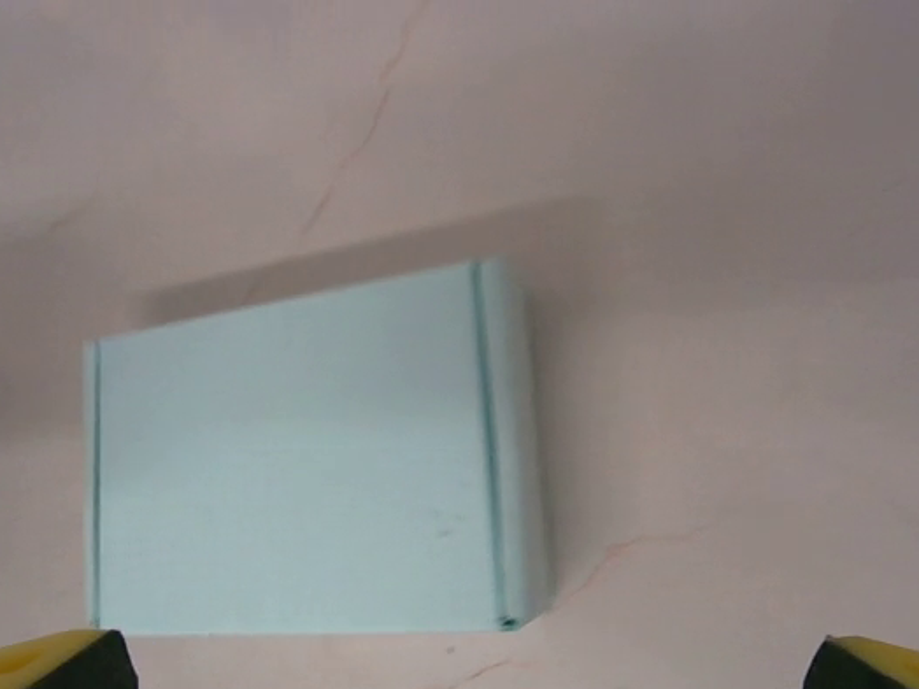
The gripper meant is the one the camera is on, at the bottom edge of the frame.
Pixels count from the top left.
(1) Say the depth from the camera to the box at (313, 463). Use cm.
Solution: 20.6
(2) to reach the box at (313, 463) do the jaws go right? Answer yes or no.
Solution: No
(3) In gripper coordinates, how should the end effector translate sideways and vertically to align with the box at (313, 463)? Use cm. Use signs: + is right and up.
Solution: -4.6, -3.2
